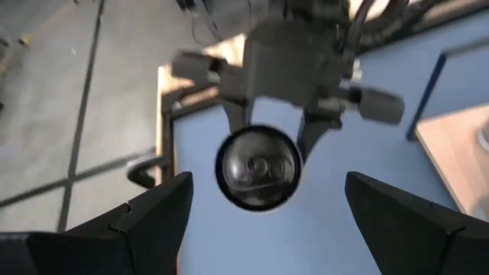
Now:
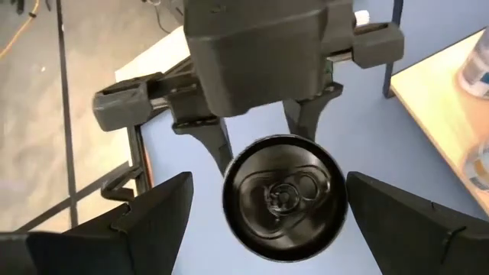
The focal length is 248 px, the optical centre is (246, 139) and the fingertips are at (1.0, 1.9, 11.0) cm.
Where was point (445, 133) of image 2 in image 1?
[461, 181]
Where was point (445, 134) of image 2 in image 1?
[460, 181]
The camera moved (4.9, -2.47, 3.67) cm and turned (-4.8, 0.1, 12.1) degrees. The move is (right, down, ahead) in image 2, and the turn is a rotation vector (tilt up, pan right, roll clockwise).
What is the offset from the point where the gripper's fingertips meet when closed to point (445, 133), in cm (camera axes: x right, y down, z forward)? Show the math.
Same point in image 1: (461, 181)
Lens distortion: small
With the camera's turn undone = (461, 181) rotated by (4.8, -0.1, -12.1) degrees = (461, 114)
Shift in y = 114 - 133 = -19 px
Pixels from centre = 114 - 139 = -25 px
Depth = (focal length * move down - pixels from centre * move ahead) / shift = (248 * (-2.47) - (-25) * 3.67) / (-19) = (-612.56 - (-91.75)) / (-19) = -520.81 / (-19) = 27.4 cm
Right of the camera: about 22.3 cm
Down from the camera: about -0.7 cm
From the fingertips = (right, down, depth) - fingertips = (22.3, -0.7, 27.4) - (1.0, 1.9, 11.0) = (21.3, -2.6, 16.4) cm
Between the fingers? no
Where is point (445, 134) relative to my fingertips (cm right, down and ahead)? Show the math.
Same point in image 1: (460, 181)
Lens distortion: small
With the camera's turn undone = (460, 181) rotated by (4.8, -0.1, -12.1) degrees = (460, 115)
Shift in y = 115 - 134 = -19 px
Pixels from centre = 115 - 139 = -24 px
Depth = (focal length * move down - pixels from centre * move ahead) / shift = (248 * (-2.47) - (-24) * 3.67) / (-19) = (-612.56 - (-88.08)) / (-19) = -524.48 / (-19) = 27.6 cm
Right of the camera: about 22.4 cm
Down from the camera: about -0.6 cm
From the fingertips = (right, down, depth) - fingertips = (22.4, -0.6, 27.6) - (1.0, 1.9, 11.0) = (21.4, -2.5, 16.6) cm
Between the fingers? no
